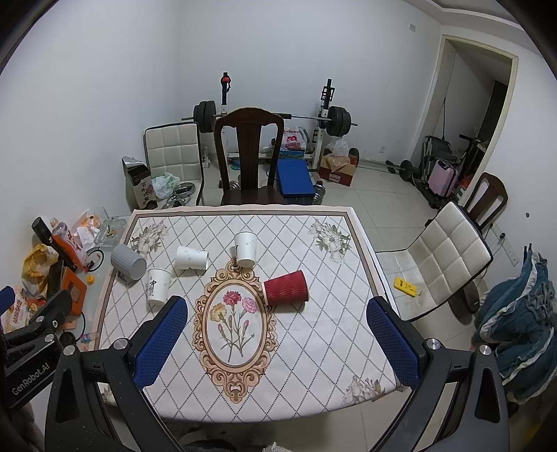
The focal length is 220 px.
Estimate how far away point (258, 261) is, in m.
0.65
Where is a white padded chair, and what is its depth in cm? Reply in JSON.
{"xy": [450, 257], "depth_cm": 81.7}
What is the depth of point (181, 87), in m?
1.65
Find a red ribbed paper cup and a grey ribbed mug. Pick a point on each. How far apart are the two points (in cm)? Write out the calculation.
Red ribbed paper cup: pixel (285, 288), depth ≈ 52.0 cm
Grey ribbed mug: pixel (128, 261), depth ≈ 51.2 cm
Gap in the image plane ≈ 45.4 cm
Depth gap = 52.0 − 51.2 = 0.8 cm
Distance = √(gap in the image plane² + depth gap²) = √(45.4² + 0.8²) = 45.4 cm
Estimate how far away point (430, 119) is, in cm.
205.4
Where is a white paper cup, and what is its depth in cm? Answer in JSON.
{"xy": [191, 257], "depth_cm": 56.8}
